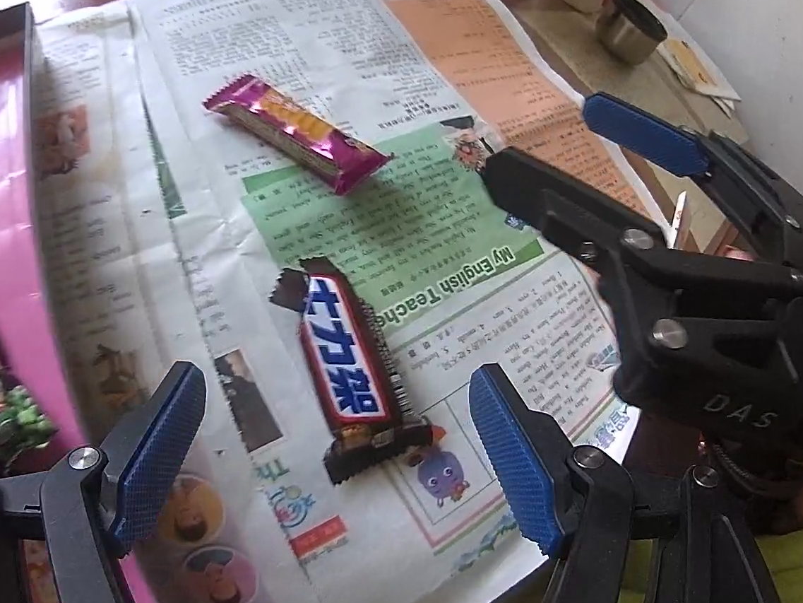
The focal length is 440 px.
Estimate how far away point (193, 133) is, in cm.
19.3
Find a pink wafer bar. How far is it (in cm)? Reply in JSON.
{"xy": [298, 131], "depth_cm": 18.1}
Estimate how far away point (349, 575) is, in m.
0.13
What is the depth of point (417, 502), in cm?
14.4
